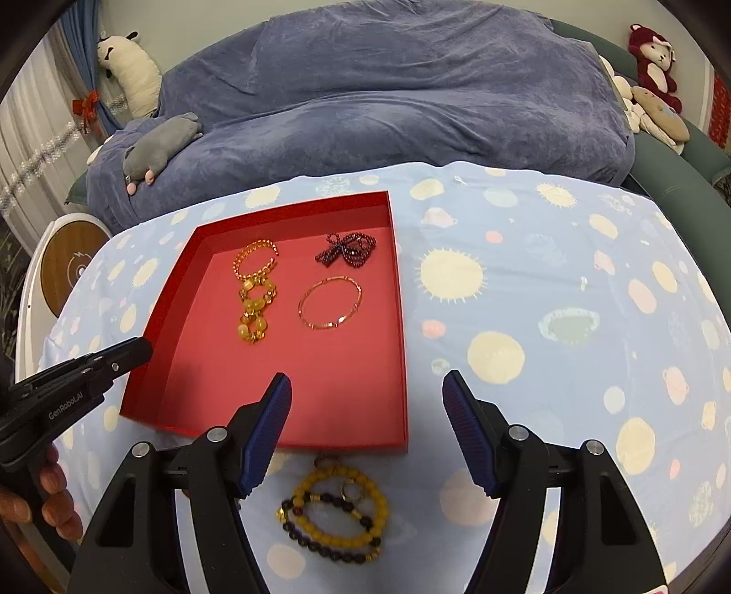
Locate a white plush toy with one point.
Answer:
(130, 68)

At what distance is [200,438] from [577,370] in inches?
9.89

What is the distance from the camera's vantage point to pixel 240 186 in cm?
79.8

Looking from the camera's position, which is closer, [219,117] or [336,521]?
[336,521]

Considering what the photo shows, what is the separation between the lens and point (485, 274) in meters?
0.25

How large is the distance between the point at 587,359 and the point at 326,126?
850mm

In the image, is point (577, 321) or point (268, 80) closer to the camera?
point (577, 321)

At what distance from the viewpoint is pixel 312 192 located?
38.7 centimetres

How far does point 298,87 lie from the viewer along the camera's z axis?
0.89m

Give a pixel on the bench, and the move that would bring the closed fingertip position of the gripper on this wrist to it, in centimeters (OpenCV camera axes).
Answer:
[571, 283], offset (20.4, -6.1, 10.2)

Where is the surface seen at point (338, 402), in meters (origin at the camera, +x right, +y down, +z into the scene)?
(-0.022, 0.071, 0.204)

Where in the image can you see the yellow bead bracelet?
[340, 512]

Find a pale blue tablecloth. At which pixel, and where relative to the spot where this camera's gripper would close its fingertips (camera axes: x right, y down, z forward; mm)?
(548,283), offset (176, -60, 107)

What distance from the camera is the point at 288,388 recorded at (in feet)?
0.37

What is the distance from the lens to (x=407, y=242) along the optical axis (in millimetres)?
290

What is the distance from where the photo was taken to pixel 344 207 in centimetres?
29.1

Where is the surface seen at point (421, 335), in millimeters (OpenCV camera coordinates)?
(44, 23, 227)

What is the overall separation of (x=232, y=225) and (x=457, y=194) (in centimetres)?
28.4

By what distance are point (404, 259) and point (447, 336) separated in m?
0.09

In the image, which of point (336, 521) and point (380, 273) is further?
point (380, 273)

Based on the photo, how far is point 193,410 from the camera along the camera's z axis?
0.693ft
